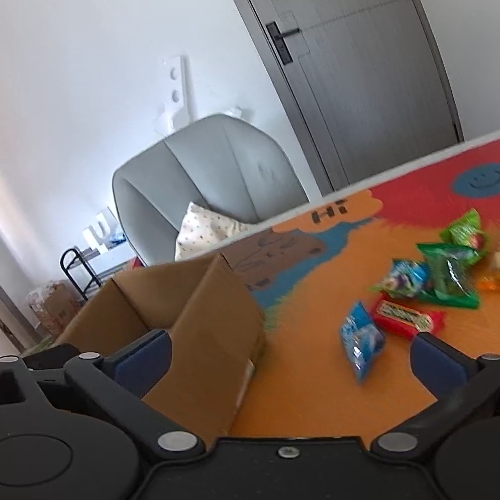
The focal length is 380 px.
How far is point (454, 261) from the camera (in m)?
0.278
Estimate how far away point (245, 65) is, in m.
1.732
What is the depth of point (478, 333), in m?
0.253
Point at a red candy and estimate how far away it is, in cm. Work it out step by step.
Position in the image: (396, 316)
Edge pixels: (402, 336), (411, 306)
Span in pixels = √((411 - 402)² + (336 - 306)²) = 31 px
Real span ≈ 2.4 cm
Distance from the camera = focal length · real span / span in pixels = 380 · 2.4 / 31 = 29.4 cm
